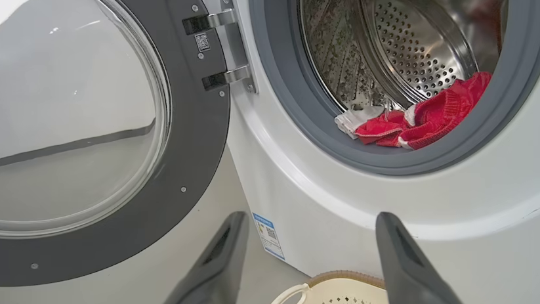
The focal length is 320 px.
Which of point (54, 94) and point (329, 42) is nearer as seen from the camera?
point (54, 94)

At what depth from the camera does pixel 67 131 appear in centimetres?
41.1

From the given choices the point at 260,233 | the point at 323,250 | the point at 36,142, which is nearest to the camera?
the point at 36,142

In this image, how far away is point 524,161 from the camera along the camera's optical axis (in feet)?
0.855

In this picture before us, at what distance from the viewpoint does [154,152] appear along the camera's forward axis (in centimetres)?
45.0

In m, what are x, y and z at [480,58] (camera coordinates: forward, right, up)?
(0.563, 0.390, 0.174)

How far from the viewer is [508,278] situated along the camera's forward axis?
0.299 m

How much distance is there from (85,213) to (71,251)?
5.1cm

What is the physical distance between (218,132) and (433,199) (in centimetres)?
31.2

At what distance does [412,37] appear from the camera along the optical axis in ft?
2.003

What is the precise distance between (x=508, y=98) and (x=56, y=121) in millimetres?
478

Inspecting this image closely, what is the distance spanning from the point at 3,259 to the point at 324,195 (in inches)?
16.18

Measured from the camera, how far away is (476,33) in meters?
0.555

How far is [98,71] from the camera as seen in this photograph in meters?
0.403

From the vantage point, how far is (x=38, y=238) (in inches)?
15.93

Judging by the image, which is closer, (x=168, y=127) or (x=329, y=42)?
(x=168, y=127)

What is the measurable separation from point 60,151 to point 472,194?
1.578 feet

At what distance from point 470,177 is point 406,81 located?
37.8 centimetres

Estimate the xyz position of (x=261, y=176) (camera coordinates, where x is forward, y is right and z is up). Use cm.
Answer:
(57.6, -1.5, -4.5)

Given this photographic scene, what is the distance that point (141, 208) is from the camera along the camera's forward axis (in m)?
0.458

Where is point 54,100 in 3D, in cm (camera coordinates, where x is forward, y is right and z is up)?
(39.6, -25.1, 5.9)

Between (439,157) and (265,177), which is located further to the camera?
(265,177)

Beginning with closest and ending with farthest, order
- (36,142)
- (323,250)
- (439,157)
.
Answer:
(439,157), (36,142), (323,250)
